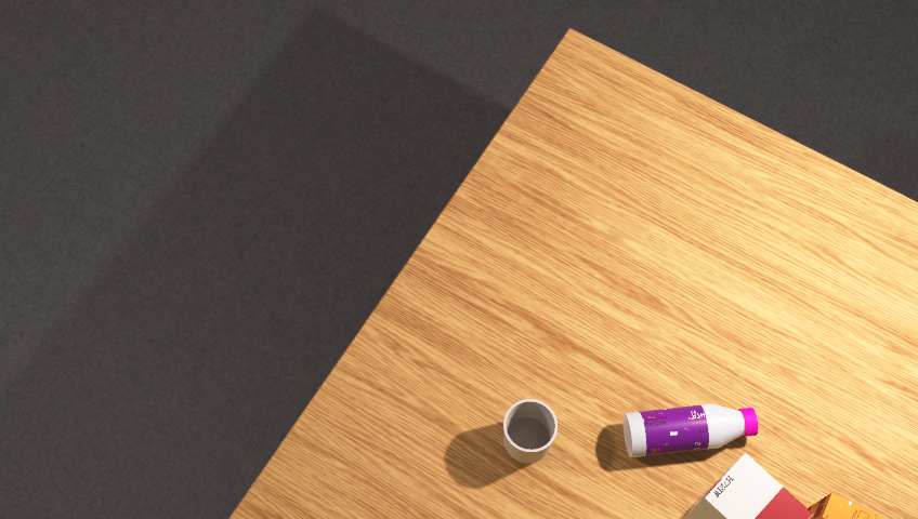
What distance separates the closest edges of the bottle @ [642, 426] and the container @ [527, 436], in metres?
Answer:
0.077
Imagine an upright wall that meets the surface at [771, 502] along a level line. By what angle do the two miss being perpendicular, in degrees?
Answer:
0
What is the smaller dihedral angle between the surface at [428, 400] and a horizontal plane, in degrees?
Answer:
0
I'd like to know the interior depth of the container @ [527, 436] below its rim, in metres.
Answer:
0.058
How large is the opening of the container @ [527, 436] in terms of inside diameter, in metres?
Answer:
0.051
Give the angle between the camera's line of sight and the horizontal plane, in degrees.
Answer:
67
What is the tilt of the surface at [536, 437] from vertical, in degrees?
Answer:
90
